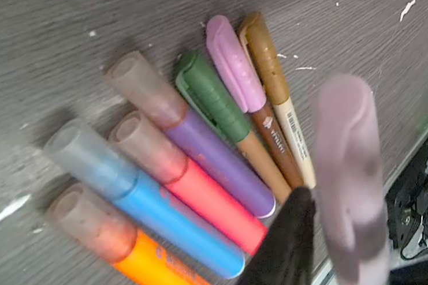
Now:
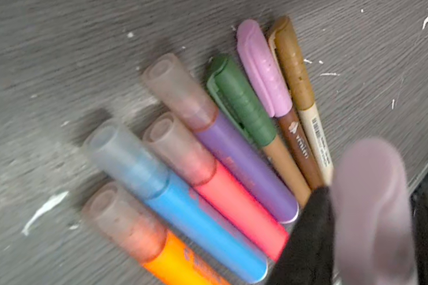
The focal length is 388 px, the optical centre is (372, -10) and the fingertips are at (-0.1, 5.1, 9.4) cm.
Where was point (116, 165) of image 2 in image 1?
[81, 166]
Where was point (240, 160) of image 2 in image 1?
[213, 156]
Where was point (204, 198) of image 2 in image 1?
[175, 196]
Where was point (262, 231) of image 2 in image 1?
[238, 226]
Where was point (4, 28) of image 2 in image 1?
out of view
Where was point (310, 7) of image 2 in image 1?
[283, 1]
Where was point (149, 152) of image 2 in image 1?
[115, 151]
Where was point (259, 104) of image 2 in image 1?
[230, 99]
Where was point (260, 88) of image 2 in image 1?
[232, 84]
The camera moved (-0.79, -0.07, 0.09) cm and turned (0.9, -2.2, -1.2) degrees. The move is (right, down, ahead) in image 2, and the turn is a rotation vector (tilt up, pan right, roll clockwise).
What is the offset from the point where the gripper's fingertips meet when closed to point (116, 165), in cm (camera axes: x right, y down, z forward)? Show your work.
Same point in image 1: (81, 166)
Lens distortion: small
With the camera's turn undone = (81, 166) rotated by (-0.9, 2.2, 1.2) degrees = (98, 163)
Shift in x = 98 - 116 = -18 px
Pixels from centre = 98 - 372 = -274 px
Depth = (focal length · move right - pixels from centre · move ahead) / shift = (388 · (-0.79) - (-274) · 0.09) / (-18) = (-306.52 - (-24.66)) / (-18) = -281.86 / (-18) = 15.7 cm
Right of the camera ≈ -10.4 cm
Down from the camera ≈ 6.7 cm
Offset = (right, down, depth) - fingertips = (-10.4, 6.7, 15.7) - (-0.1, 5.1, 9.4) = (-10.3, 1.6, 6.3) cm
If I closed now, would that point be between the fingertips? no
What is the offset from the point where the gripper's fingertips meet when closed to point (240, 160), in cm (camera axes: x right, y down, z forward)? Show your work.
Same point in image 1: (213, 156)
Lens distortion: small
With the camera's turn undone = (213, 156) rotated by (-0.9, 2.2, 1.2) degrees = (226, 158)
Shift in x = 226 - 240 = -14 px
Pixels from centre = 226 - 372 = -146 px
Depth = (focal length · move right - pixels from centre · move ahead) / shift = (388 · (-0.79) - (-146) · 0.09) / (-14) = (-306.52 - (-13.14)) / (-14) = -293.38 / (-14) = 21.0 cm
Right of the camera ≈ -7.2 cm
Down from the camera ≈ 8.6 cm
Offset = (right, down, depth) - fingertips = (-7.2, 8.6, 21.0) - (-0.1, 5.1, 9.4) = (-7.1, 3.5, 11.6) cm
If I closed now, would that point be between the fingertips? no
